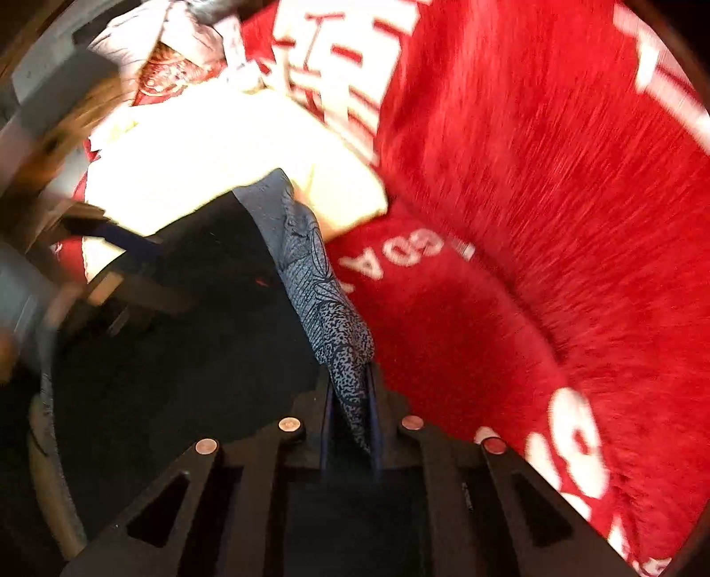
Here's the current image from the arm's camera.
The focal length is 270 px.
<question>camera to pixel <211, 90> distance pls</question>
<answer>roughly 32.2 centimeters</answer>
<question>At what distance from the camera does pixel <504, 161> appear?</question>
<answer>roughly 15.2 centimeters</answer>
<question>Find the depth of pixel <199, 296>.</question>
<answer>roughly 15.2 centimeters</answer>
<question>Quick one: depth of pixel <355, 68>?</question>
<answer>roughly 23.2 centimeters</answer>
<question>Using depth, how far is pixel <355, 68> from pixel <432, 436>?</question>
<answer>roughly 35.2 centimeters</answer>
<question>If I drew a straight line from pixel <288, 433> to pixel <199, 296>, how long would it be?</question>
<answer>roughly 11.8 centimeters</answer>
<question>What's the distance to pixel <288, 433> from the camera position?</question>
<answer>roughly 7.1 centimeters</answer>
